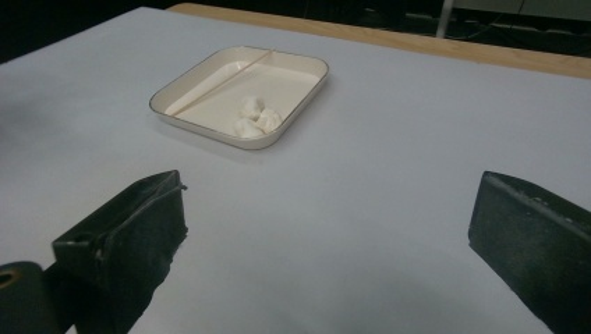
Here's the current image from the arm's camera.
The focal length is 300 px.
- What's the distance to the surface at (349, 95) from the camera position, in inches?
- I'd say 12.4 inches.
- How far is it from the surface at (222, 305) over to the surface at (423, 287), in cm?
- Around 11.6 centimeters, point to point.
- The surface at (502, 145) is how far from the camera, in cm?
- That's 24.6 centimeters.
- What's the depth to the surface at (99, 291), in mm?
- About 57 millimeters.
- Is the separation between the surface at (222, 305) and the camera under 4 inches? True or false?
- false
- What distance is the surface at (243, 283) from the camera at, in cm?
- Somewhere near 18.3 centimeters.
